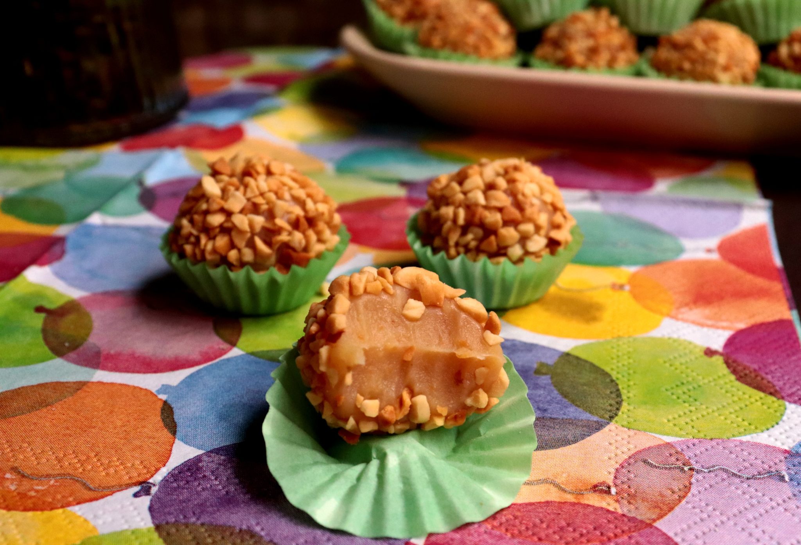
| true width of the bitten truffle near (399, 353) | 3.5 cm |
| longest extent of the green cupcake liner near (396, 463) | 4.5 cm |
